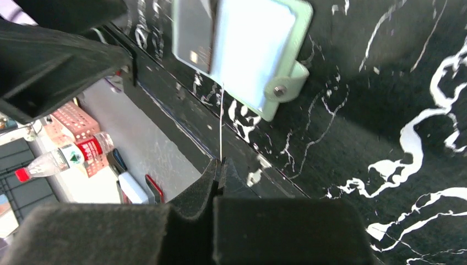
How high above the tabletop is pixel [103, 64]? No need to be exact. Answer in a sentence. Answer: Its height is 0.12 m.
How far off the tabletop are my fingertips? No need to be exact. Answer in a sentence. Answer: I'd estimate 0.10 m.
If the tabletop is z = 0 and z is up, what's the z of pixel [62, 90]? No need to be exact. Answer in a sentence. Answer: Its height is 0.15 m.
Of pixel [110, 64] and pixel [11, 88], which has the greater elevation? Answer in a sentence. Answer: It's pixel [11, 88].
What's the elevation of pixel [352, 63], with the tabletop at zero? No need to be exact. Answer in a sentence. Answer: Its height is 0.00 m.
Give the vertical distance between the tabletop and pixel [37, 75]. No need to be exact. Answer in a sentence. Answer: Its height is 0.16 m.
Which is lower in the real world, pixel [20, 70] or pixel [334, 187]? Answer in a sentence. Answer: It's pixel [334, 187].
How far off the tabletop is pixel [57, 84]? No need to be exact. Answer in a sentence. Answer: It's 0.15 m up.
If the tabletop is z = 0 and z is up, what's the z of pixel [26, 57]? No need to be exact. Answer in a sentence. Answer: Its height is 0.16 m.
